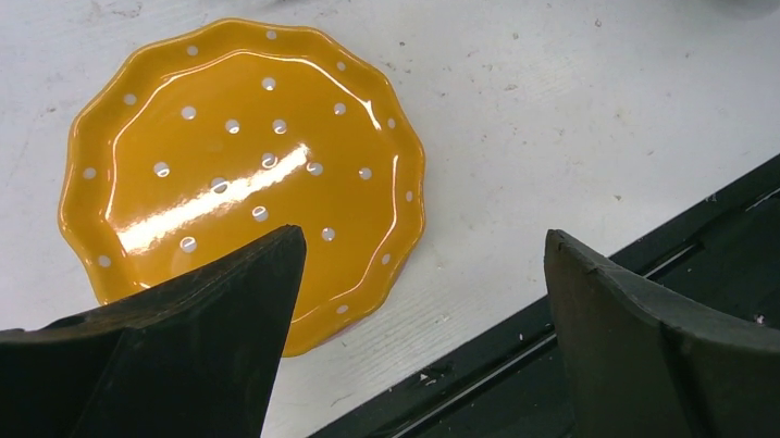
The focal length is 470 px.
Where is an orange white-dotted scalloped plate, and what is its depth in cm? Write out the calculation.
Location: (244, 136)
Edge pixels: (72, 126), (422, 228)
Apparent span = sqrt((422 - 72)^2 + (228 - 126)^2) = 365 px
Real span: about 19.6 cm
Depth = focal length * real span / apparent span = 470 * 19.6 / 365 = 25.2 cm
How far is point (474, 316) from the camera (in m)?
0.345
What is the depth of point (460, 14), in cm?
37.6
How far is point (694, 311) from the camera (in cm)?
8.3
